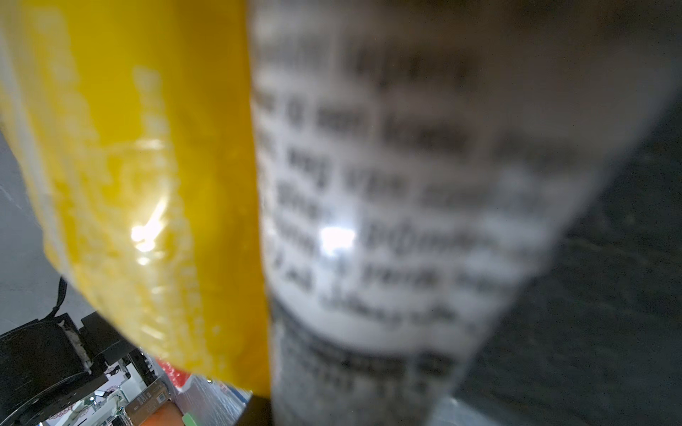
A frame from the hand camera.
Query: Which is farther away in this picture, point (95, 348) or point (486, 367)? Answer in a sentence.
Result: Of point (95, 348) and point (486, 367), the one farther from the camera is point (95, 348).
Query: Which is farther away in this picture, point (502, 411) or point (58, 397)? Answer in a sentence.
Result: Of point (502, 411) and point (58, 397), the one farther from the camera is point (58, 397).
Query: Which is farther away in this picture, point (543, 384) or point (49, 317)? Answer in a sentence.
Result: Of point (543, 384) and point (49, 317), the one farther from the camera is point (49, 317).
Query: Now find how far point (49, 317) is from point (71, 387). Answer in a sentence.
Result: The actual distance between point (71, 387) and point (49, 317) is close to 3.1 inches.
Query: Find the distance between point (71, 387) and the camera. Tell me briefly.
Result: The photo places point (71, 387) at a depth of 9.6 inches.
